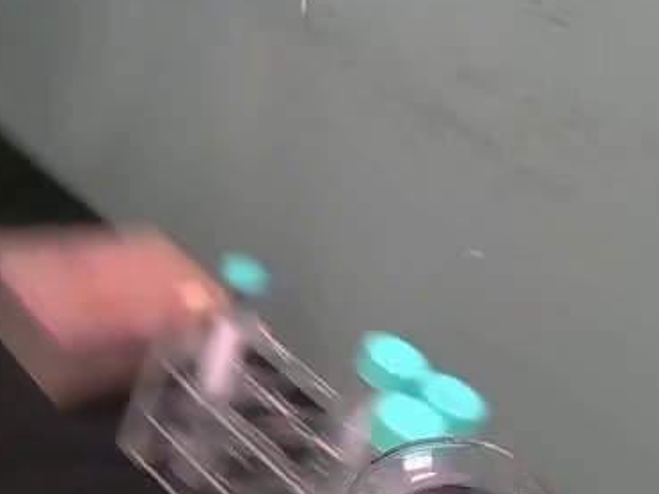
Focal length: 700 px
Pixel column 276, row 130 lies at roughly 85.4 centimetres from the camera.
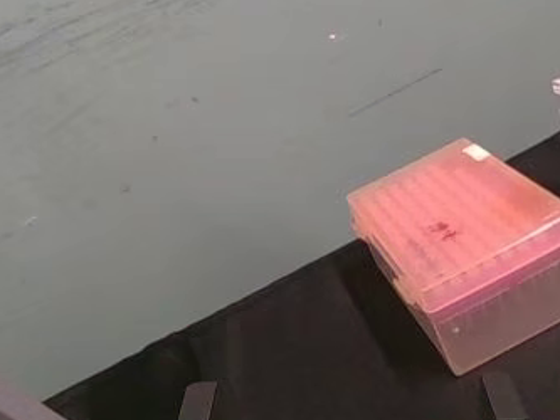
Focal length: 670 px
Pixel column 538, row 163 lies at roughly 43.0 centimetres from the camera.
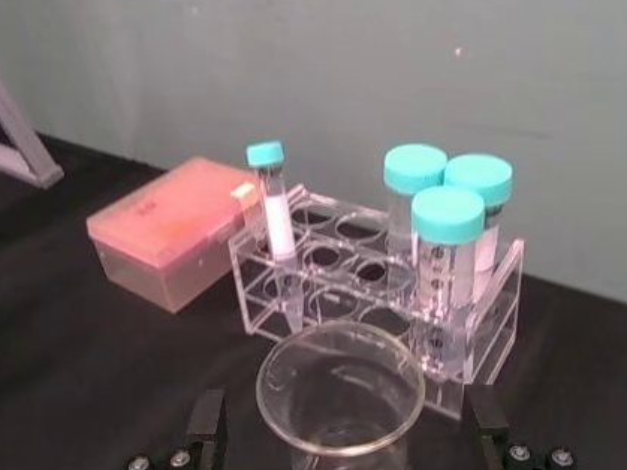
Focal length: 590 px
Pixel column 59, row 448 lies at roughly 33.7 centimetres from the camera.
